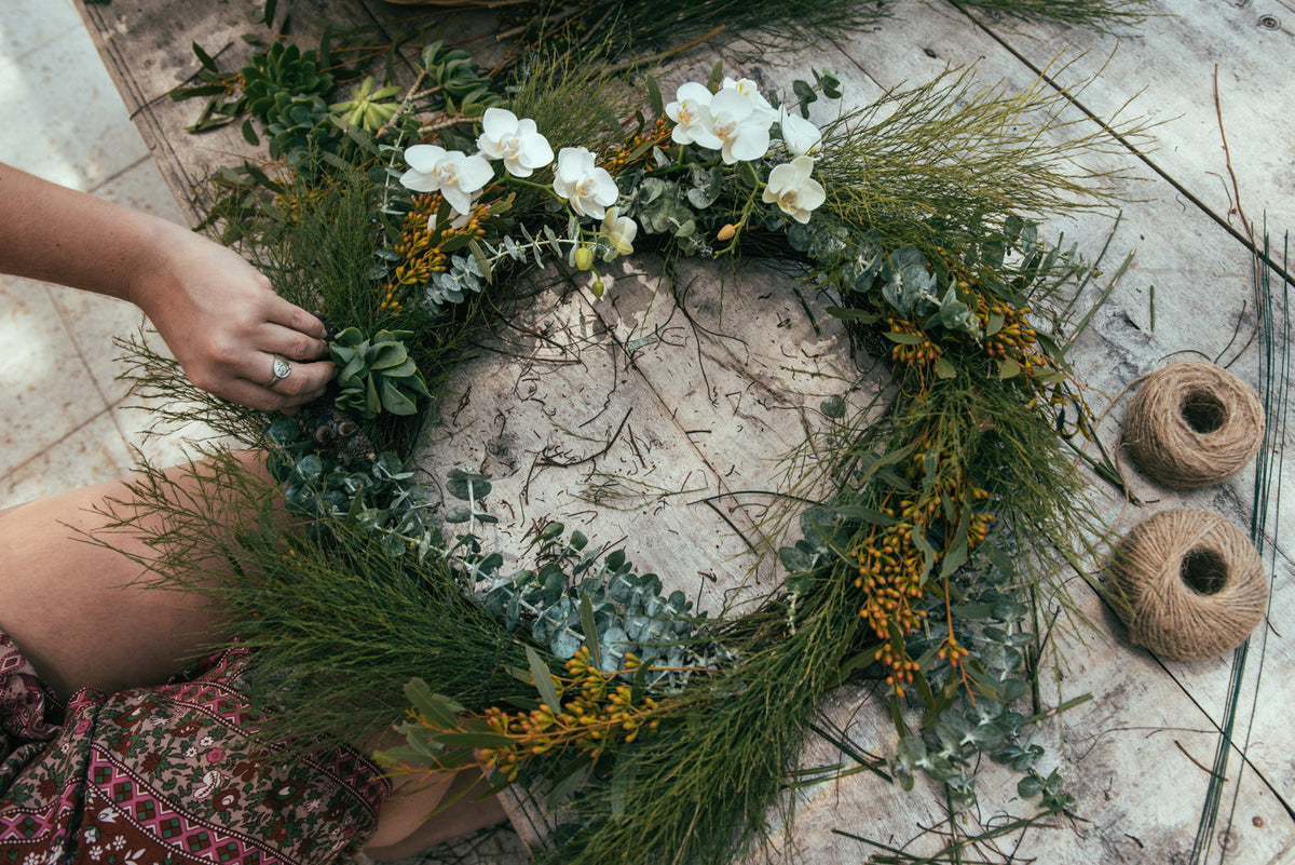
Any idea how wide the jute twine ball located at (1189, 584) is? Roughly is fine.
Answer:
9cm
Next: the jute twine ball located at (1189, 584) or the yellow berries located at (574, 720), which is closer to the camera?
Answer:
The yellow berries
Please compute the straight-line distance between the yellow berry cluster located at (908, 563) and the jute twine ball located at (1189, 584). Roughly is fine.
Answer:
21cm
What would you say the width of the yellow berries located at (574, 720) is? Roughly is fine.
Answer:
5cm
Let's figure out how wide the yellow berry cluster located at (908, 563) is. Roughly is fine.
Answer:
6cm
How long is it, the yellow berry cluster located at (908, 563)? Roughly is fine.
Answer:
14cm
